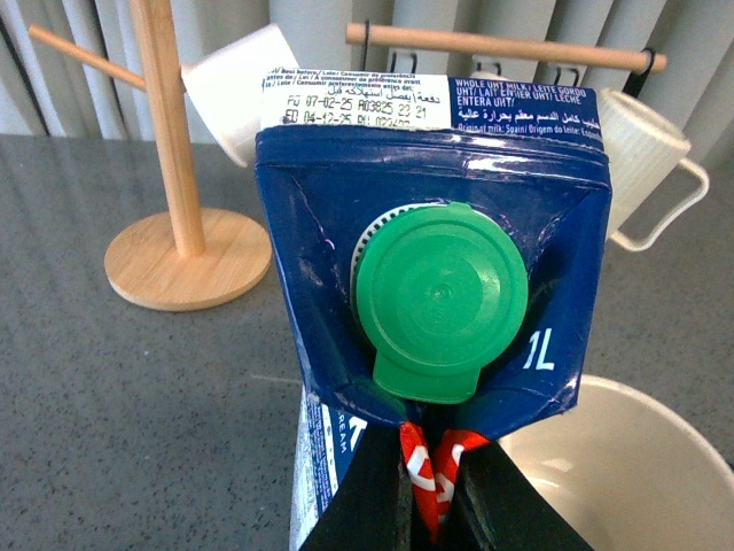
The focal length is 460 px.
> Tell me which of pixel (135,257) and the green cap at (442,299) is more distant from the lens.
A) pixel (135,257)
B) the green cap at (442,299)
A
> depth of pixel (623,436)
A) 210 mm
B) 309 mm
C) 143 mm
A
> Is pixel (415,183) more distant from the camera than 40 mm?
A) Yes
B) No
A
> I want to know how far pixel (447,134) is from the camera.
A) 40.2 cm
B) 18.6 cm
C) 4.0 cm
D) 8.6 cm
D
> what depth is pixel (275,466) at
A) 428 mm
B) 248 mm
B
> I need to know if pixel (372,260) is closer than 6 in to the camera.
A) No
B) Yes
B
